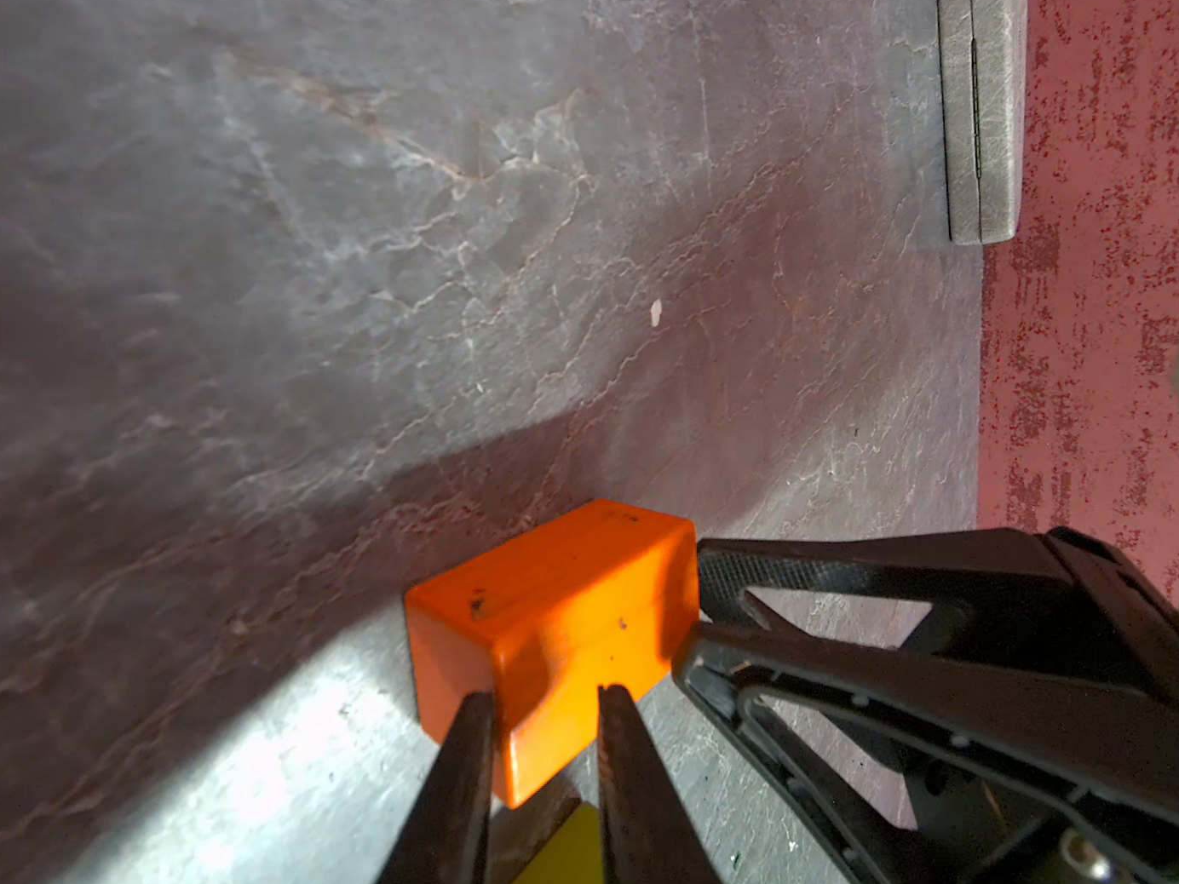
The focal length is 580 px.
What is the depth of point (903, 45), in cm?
30.6
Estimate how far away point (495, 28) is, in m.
0.12
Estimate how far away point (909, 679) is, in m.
0.10
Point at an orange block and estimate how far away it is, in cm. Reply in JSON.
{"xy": [567, 614], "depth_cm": 10.5}
